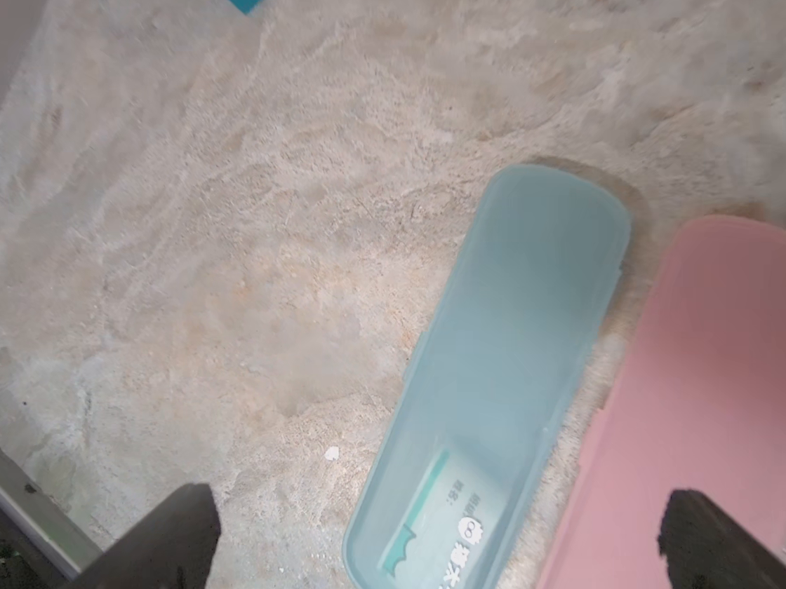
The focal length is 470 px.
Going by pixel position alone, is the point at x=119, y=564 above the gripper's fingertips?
No.
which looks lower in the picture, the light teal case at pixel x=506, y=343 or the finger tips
The finger tips.
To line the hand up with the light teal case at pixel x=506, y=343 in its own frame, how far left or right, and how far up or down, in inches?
1.4 in to the right; 2.7 in down.
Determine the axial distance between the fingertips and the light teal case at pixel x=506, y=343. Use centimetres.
13.5 cm.
